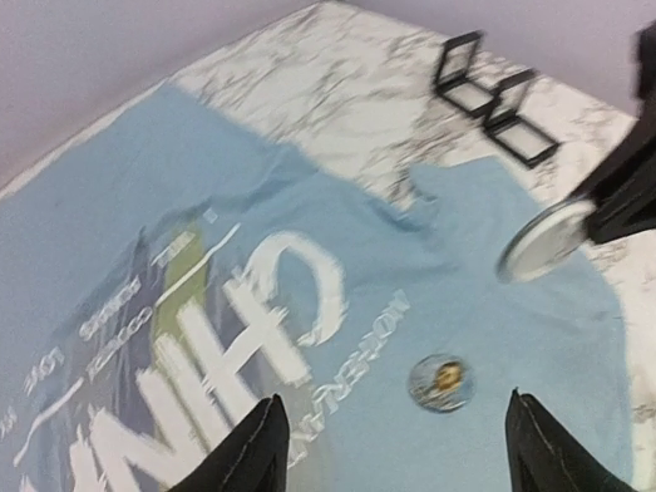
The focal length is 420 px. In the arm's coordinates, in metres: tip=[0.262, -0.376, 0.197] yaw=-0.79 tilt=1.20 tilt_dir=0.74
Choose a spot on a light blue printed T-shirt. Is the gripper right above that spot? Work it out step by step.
Light blue printed T-shirt: pixel (182, 272)
Going straight down, the gripper lands at: (365, 485)
Offset right in the picture ~ -0.158 m
Offset up in the picture ~ 0.151 m
Picture right, in the arm's axes = (cos(yaw), sin(yaw)) = (cos(-0.79), sin(-0.79)) = (0.704, -0.710)
Picture up, in the arm's axes = (-sin(yaw), cos(yaw)) = (0.710, 0.704)
Move = offset right * picture right + offset up * picture up = -0.158 * (0.704, -0.710) + 0.151 * (0.710, 0.704) = (-0.004, 0.218) m
Target = tip + move = (0.262, -0.376) + (-0.004, 0.218) = (0.258, -0.158) m
Distance to move = sqrt((-0.004)**2 + 0.218**2) = 0.218 m
Lined up (within 0.02 m)? 0.218 >= 0.02, so no
